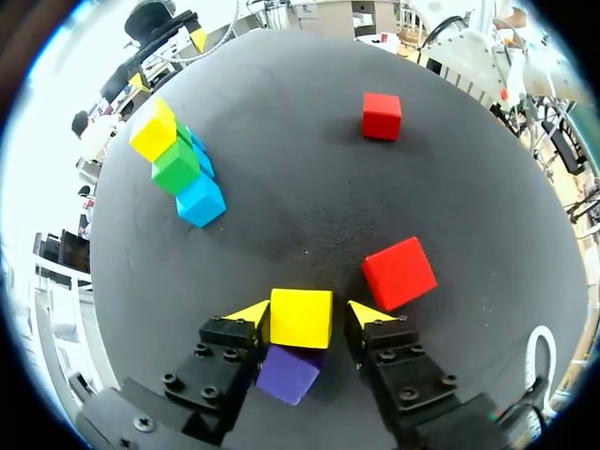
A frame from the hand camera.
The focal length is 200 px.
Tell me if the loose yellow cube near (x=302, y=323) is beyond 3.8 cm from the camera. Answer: Yes.
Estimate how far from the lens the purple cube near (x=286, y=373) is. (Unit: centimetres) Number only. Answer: 8.2
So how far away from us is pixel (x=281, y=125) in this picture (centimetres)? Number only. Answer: 17.8
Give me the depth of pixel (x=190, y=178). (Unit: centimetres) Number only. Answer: 12.9
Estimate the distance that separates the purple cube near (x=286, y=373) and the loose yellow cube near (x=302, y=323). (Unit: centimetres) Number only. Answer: 3.0
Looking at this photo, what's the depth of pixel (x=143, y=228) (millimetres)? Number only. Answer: 176
